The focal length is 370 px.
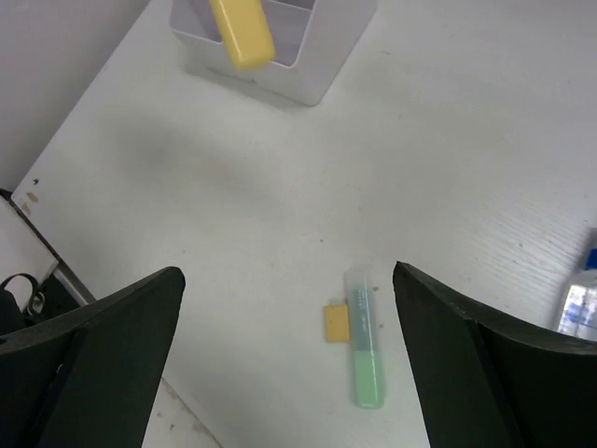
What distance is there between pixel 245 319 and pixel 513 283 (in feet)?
0.802

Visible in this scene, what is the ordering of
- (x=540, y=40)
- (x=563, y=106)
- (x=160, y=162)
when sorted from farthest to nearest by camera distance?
(x=160, y=162) → (x=540, y=40) → (x=563, y=106)

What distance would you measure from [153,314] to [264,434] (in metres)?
0.270

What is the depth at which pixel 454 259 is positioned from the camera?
1.042ft

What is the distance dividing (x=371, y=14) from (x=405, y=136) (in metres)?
0.156

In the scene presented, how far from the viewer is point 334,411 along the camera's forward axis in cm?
31.9

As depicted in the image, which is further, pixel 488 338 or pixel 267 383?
pixel 267 383

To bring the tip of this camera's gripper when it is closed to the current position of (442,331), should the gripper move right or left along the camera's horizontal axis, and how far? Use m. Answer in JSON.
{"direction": "right", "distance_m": 0.043}

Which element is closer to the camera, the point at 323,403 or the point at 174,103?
the point at 323,403

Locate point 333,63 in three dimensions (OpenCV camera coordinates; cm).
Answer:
(3.5, -17.2, 38.9)

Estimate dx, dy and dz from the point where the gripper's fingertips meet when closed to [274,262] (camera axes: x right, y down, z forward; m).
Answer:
(-0.021, 0.017, 0.227)

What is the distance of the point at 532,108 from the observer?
0.327 meters

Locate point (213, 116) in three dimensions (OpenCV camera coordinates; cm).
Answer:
(-10.8, -13.7, 45.6)

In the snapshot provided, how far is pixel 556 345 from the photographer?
0.216 ft

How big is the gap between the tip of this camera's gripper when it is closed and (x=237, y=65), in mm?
109

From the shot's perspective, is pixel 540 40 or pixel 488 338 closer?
pixel 488 338

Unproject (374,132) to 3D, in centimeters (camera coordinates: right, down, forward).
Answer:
(7.6, -9.6, 37.5)

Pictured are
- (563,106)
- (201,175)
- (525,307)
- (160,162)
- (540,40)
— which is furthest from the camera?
(160,162)

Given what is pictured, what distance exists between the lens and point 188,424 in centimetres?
36.3

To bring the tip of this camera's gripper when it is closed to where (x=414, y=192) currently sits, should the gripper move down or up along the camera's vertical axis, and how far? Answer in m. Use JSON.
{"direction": "up", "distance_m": 0.051}

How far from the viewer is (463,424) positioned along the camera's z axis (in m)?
0.087

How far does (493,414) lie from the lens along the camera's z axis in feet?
0.239

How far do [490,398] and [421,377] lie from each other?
0.148ft

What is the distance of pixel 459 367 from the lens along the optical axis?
0.289ft

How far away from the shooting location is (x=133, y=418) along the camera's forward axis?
10.6 cm

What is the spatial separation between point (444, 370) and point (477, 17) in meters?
0.394

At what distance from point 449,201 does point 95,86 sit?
534mm
